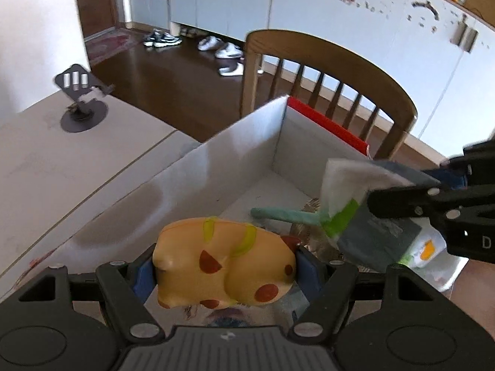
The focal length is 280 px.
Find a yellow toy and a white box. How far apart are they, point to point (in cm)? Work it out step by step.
Yellow toy: pixel (226, 265), depth ≈ 12.0 cm
White box: pixel (248, 153), depth ≈ 27.1 cm
Offset in the image plane ≈ 6.8 cm
Depth offset = 27.1 − 12.0 = 15.1 cm
Distance = √(offset in the image plane² + depth offset²) = √(6.8² + 15.1²) = 16.6 cm
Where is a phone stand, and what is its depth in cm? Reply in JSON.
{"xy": [80, 104], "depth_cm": 34.3}
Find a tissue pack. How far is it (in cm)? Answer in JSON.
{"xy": [367, 209], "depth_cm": 14.9}
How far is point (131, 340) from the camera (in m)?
0.055
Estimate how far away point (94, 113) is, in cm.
40.4
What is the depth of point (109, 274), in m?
0.089
